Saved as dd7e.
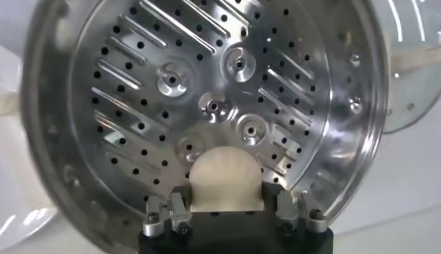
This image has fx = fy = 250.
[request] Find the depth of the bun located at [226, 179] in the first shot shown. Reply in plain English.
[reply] The bun located at [226, 179] in the first shot shown appears at a camera distance of 21.9 centimetres.
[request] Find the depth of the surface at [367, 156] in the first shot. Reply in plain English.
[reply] The camera's distance to the surface at [367, 156] in the first shot comes out to 23.6 centimetres.
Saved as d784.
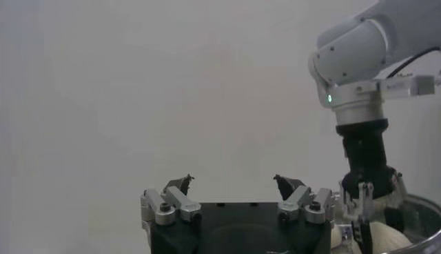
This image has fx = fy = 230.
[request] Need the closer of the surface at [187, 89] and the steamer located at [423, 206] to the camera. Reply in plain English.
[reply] Comparing how far the surface at [187, 89] and the steamer located at [423, 206] are from the camera, the nearer is the steamer located at [423, 206].
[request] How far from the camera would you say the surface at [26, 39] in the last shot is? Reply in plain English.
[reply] The range from the camera to the surface at [26, 39] in the last shot is 66.5 centimetres.
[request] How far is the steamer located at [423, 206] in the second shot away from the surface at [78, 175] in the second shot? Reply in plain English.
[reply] The actual distance between the steamer located at [423, 206] in the second shot and the surface at [78, 175] in the second shot is close to 83.7 centimetres.
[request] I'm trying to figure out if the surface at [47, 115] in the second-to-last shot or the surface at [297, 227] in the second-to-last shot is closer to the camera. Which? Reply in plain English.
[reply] Of the surface at [47, 115] in the second-to-last shot and the surface at [297, 227] in the second-to-last shot, the camera is closer to the surface at [297, 227] in the second-to-last shot.
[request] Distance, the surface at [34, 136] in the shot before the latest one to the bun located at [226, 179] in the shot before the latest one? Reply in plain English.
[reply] The 3D distance between the surface at [34, 136] in the shot before the latest one and the bun located at [226, 179] in the shot before the latest one comes to 14.9 centimetres.
